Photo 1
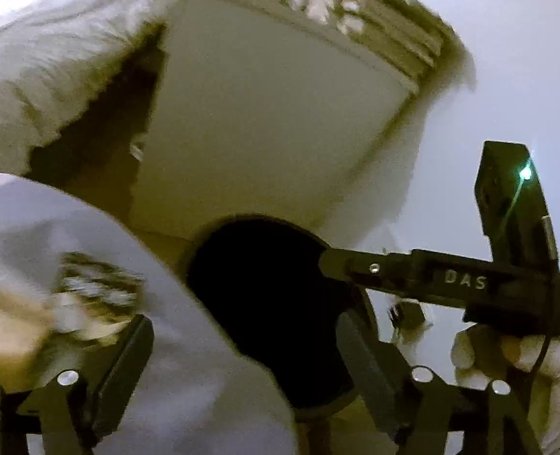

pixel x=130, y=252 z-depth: 0.207 meters
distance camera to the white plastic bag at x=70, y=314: 0.146 meters
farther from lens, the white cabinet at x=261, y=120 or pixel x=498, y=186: the white cabinet at x=261, y=120
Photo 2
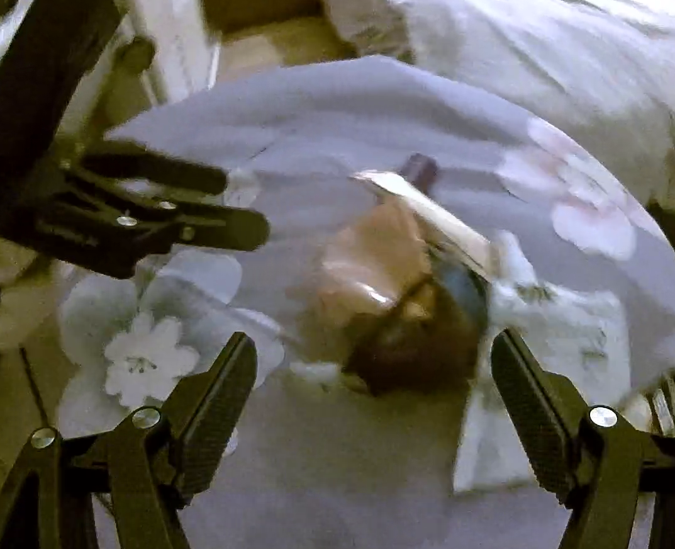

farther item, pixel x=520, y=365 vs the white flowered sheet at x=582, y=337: the white flowered sheet at x=582, y=337
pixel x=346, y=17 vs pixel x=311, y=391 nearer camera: pixel x=311, y=391
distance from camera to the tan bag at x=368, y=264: 0.201 meters
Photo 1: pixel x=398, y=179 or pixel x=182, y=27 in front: pixel x=182, y=27
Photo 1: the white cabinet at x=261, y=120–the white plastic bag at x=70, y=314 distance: 0.626 meters
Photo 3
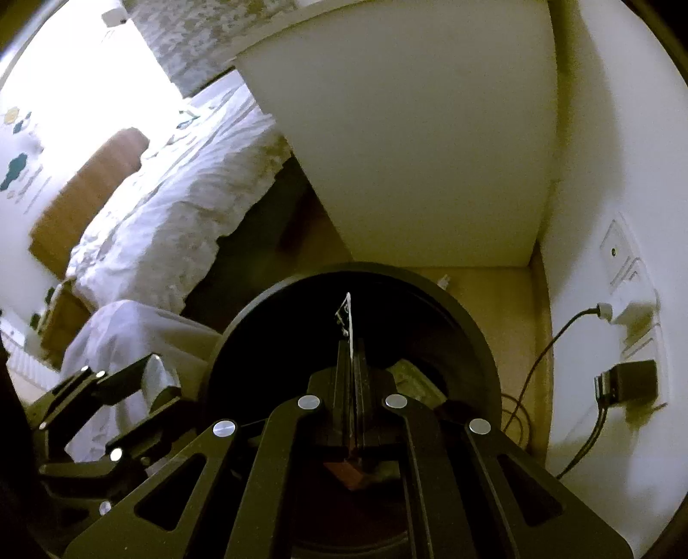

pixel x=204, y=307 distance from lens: 0.625 meters
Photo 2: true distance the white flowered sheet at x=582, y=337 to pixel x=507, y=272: 0.060 meters
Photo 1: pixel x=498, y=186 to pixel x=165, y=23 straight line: 1.503 meters
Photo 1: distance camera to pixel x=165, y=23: 1.105 meters
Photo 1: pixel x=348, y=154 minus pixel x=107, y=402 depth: 0.733 meters
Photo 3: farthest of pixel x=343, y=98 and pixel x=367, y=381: pixel x=343, y=98
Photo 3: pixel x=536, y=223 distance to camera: 0.537 meters
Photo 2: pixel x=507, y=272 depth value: 0.207 meters
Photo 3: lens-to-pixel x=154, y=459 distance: 0.075 meters
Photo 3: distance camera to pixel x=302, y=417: 0.072 meters
